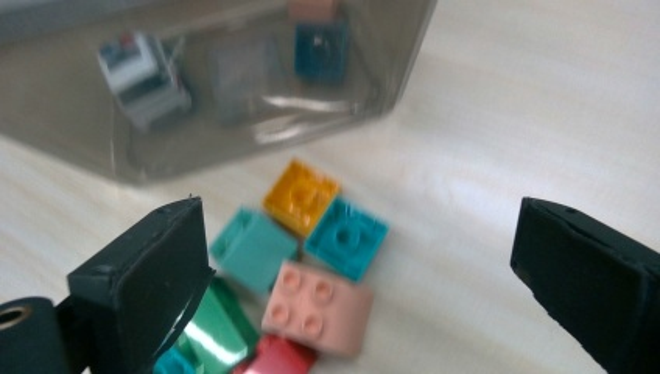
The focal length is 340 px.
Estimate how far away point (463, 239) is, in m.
0.185
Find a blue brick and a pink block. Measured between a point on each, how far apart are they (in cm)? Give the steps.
Blue brick: at (344, 240), depth ≈ 17.2 cm
Pink block: at (319, 306), depth ≈ 15.8 cm
Offset in the image plane ≈ 3.1 cm
Depth offset = 17.2 - 15.8 = 1.4 cm
Straight-line distance = √(offset in the image plane² + depth offset²) = √(3.1² + 1.4²) = 3.4 cm
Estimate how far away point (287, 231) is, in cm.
19.2
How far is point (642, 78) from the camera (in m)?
0.216
